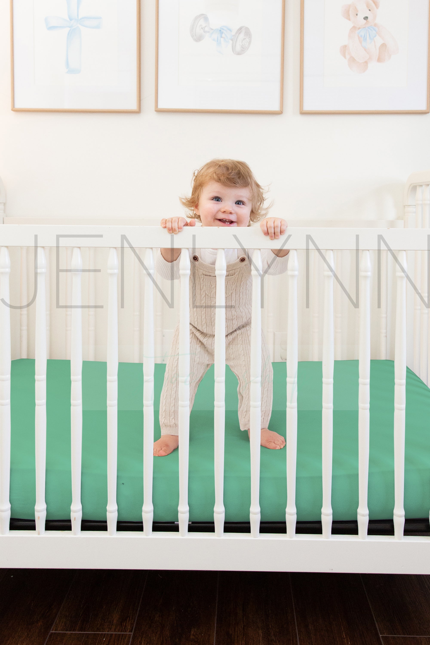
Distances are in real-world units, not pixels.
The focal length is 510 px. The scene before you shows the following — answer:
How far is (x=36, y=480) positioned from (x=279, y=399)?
1.85 feet

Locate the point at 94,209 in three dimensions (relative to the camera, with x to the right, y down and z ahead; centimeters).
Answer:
(-41, -38, 172)

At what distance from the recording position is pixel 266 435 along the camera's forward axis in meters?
1.05

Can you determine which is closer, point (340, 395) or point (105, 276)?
point (340, 395)

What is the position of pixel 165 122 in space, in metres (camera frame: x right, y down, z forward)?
(-0.16, -0.66, 1.68)

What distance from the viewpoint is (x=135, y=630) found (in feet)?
3.14

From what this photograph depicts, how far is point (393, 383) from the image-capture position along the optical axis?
4.40 feet

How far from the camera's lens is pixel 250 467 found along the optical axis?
0.90 m

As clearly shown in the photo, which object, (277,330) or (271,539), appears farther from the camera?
(277,330)

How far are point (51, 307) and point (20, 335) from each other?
0.45 ft

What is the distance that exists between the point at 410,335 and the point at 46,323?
3.91 ft

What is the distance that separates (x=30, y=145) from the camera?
172 cm

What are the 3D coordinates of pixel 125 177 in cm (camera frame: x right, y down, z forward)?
(-30, -49, 171)

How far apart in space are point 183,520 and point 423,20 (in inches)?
65.0

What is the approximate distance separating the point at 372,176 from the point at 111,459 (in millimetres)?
1295

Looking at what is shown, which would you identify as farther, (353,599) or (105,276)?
(105,276)

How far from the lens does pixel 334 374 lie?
1136 mm

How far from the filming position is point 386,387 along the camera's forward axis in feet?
4.30

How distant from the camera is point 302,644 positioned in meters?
0.92

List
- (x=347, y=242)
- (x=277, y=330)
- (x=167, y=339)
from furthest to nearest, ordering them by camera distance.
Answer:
(x=277, y=330) > (x=167, y=339) > (x=347, y=242)

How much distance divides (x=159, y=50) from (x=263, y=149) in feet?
1.49

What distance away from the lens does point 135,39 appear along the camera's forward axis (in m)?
1.64

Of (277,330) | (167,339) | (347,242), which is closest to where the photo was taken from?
(347,242)
